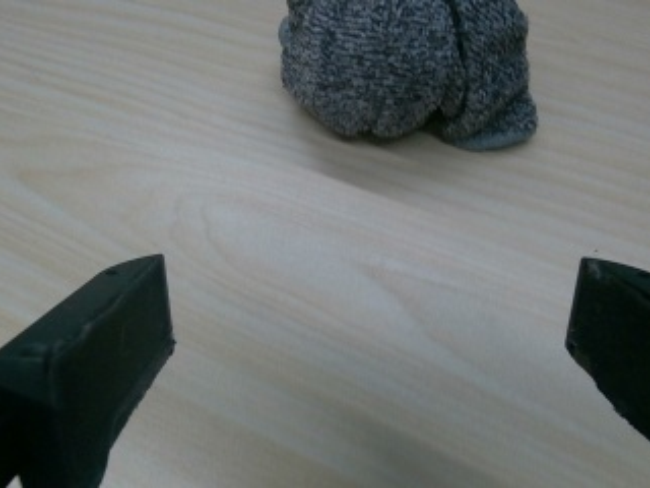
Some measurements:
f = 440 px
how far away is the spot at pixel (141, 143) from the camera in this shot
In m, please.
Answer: 0.205 metres
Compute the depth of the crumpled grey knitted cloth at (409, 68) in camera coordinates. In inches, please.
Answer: 6.2 inches
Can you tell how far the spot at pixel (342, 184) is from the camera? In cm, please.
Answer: 19.1 centimetres
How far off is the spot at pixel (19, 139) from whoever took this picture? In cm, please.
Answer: 20.7 centimetres
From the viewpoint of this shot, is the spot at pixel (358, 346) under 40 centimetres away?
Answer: yep
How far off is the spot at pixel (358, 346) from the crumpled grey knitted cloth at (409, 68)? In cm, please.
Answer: 10.1 centimetres
